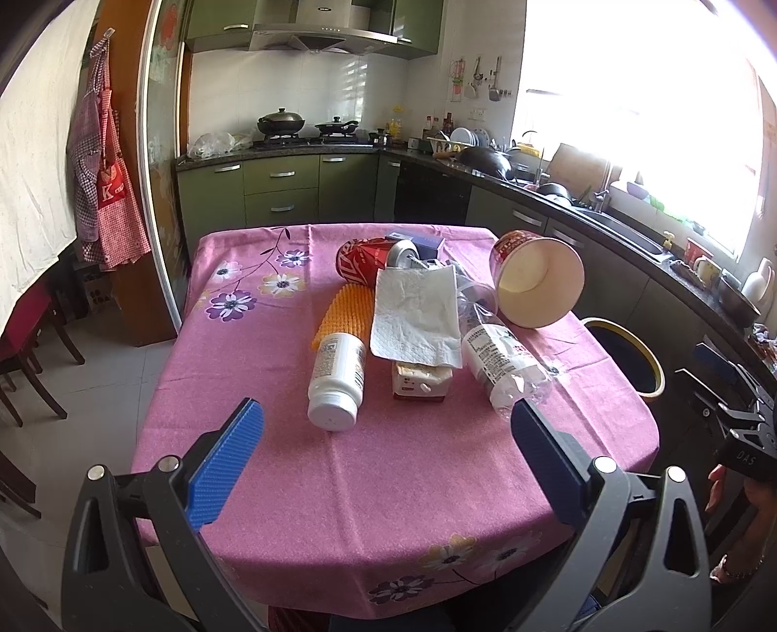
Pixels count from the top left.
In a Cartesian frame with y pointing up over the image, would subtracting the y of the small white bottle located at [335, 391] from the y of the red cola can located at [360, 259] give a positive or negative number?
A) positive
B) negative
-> A) positive
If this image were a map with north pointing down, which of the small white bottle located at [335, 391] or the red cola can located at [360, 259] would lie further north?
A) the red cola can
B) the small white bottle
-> B) the small white bottle
